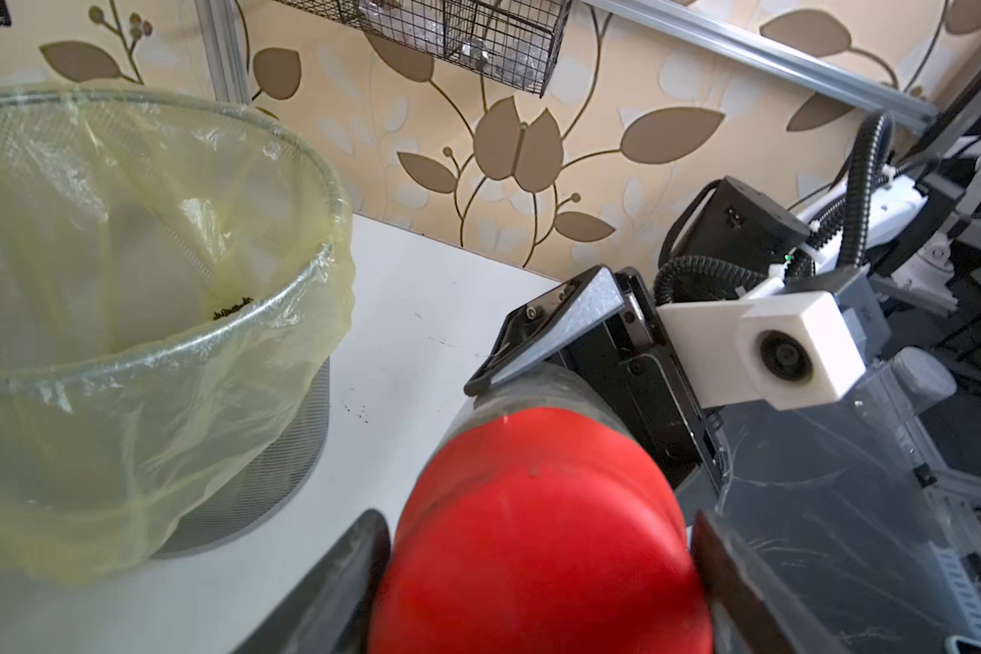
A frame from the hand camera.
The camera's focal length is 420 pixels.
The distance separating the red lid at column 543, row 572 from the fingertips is 2.6 cm.
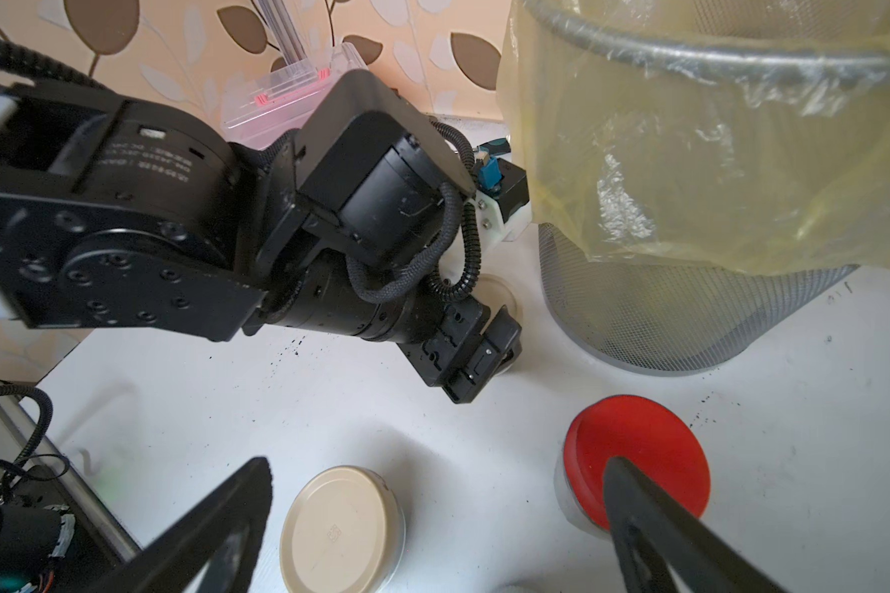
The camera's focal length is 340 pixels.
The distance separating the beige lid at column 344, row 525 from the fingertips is 20.2 cm.
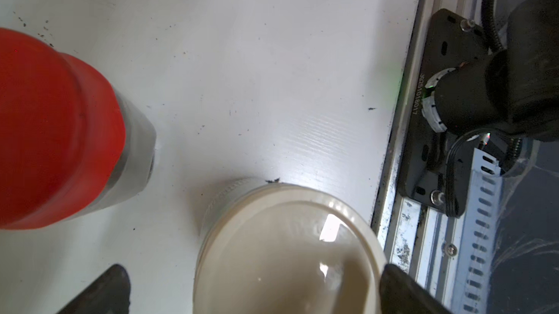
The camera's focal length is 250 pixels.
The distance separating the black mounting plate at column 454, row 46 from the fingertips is 30.5 cm.
